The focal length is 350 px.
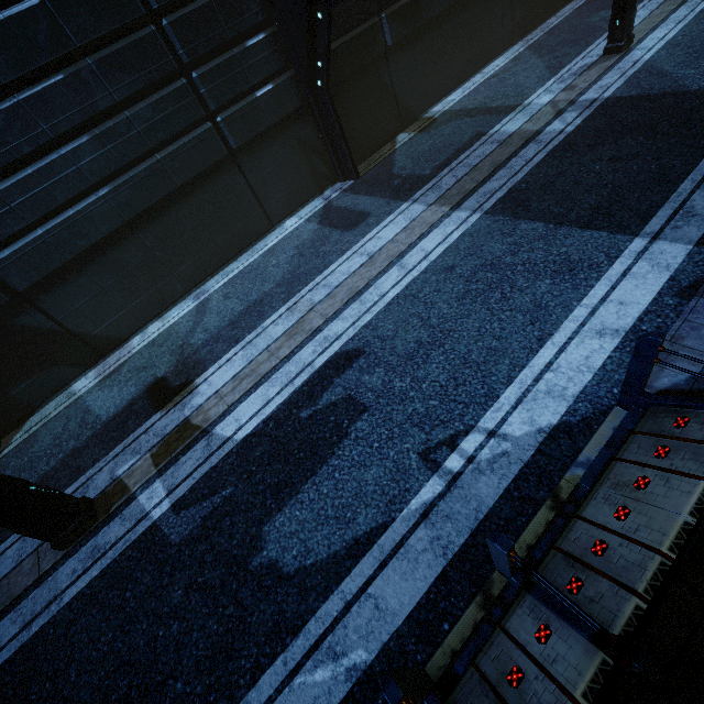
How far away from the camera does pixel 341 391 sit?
18.8 ft

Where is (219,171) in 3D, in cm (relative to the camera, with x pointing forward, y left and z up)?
(935, 352, 481)

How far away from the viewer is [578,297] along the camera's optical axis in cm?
526

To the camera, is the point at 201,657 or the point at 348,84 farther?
the point at 348,84

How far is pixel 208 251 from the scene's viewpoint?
9992 mm

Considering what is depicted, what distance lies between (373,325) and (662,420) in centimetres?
419

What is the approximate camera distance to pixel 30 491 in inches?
203

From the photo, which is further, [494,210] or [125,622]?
[494,210]

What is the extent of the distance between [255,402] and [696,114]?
1032 centimetres

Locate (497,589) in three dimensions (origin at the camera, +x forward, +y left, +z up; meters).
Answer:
(3.40, -1.41, -2.29)

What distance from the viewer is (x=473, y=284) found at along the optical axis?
623cm

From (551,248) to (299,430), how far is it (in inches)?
208

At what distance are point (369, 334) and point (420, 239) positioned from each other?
2853 mm

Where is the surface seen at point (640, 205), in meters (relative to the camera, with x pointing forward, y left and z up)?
(6.01, -4.93, 2.51)

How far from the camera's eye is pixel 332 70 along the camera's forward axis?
993 centimetres

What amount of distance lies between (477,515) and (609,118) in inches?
374

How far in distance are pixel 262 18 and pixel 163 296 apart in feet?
23.8

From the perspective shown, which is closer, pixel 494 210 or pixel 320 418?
pixel 320 418

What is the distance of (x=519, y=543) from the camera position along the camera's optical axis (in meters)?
3.56

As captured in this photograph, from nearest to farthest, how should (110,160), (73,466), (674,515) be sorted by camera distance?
(674,515) → (73,466) → (110,160)

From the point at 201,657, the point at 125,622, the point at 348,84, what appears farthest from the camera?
the point at 348,84

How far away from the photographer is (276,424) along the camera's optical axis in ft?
19.0

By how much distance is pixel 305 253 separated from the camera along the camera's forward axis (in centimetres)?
916
